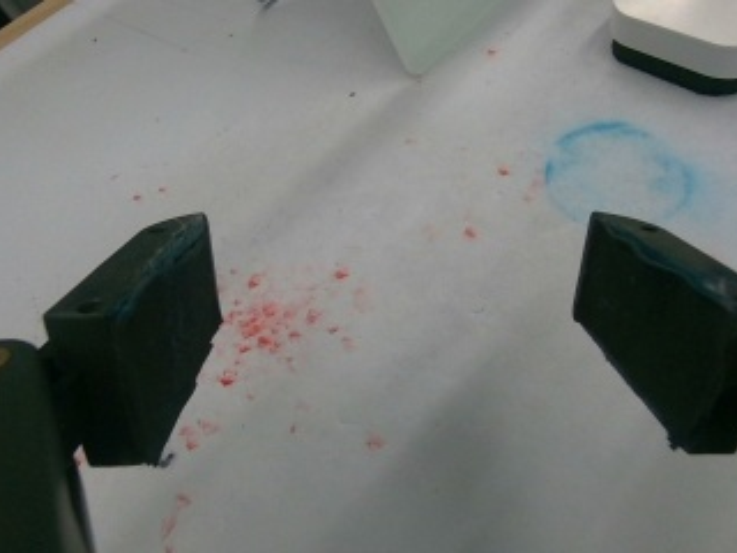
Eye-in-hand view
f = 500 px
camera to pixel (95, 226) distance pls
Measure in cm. 21.9
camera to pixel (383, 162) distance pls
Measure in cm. 19.8
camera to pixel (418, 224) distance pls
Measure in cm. 17.7
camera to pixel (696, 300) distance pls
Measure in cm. 7.3
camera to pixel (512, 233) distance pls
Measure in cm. 16.6
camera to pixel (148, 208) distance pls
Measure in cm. 21.8
